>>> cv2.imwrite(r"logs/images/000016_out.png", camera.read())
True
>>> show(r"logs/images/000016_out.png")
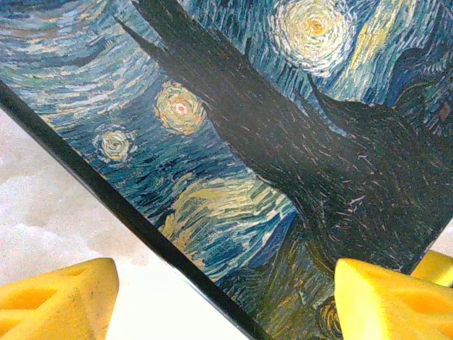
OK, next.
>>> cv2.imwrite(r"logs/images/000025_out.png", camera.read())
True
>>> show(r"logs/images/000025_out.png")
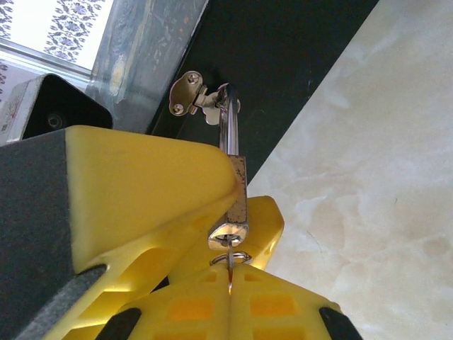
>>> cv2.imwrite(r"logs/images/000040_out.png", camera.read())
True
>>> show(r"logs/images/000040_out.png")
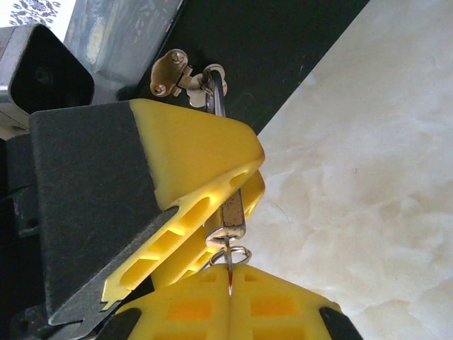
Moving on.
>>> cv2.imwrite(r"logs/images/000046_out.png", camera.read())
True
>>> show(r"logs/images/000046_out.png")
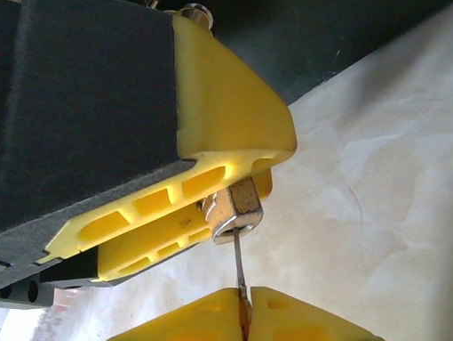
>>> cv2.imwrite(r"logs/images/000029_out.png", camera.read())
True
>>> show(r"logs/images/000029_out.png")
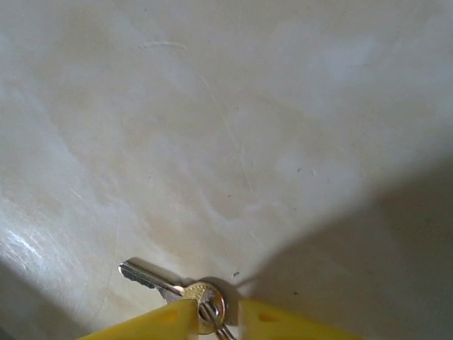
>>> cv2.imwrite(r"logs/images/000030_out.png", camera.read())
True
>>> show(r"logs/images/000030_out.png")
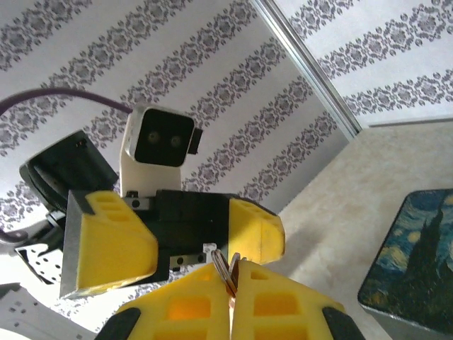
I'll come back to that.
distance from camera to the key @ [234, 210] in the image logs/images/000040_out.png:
0.09 meters
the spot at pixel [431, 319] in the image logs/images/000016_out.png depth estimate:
0.06 meters
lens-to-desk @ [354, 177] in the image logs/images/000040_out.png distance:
0.13 meters
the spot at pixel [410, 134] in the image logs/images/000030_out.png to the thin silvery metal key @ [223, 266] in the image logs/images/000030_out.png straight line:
0.69 meters
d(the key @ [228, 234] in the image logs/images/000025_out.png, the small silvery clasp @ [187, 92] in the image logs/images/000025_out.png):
0.06 meters
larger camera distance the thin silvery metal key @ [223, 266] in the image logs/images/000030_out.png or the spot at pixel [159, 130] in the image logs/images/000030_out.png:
the spot at pixel [159, 130] in the image logs/images/000030_out.png
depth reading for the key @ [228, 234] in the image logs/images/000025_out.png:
0.09 meters
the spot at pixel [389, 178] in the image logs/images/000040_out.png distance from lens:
0.12 meters
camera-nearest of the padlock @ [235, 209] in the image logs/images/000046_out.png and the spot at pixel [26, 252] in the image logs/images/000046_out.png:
the spot at pixel [26, 252] in the image logs/images/000046_out.png
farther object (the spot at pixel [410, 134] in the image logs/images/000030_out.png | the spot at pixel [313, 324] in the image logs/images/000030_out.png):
the spot at pixel [410, 134] in the image logs/images/000030_out.png
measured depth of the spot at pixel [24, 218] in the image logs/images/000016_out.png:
0.15 meters
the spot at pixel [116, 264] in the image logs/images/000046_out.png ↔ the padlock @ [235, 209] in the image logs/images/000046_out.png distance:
0.05 meters
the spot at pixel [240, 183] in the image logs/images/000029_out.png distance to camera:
0.08 meters
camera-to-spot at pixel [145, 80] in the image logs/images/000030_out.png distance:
0.71 meters
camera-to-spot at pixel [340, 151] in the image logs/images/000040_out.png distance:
0.14 meters
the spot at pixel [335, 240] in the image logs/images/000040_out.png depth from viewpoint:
0.13 meters
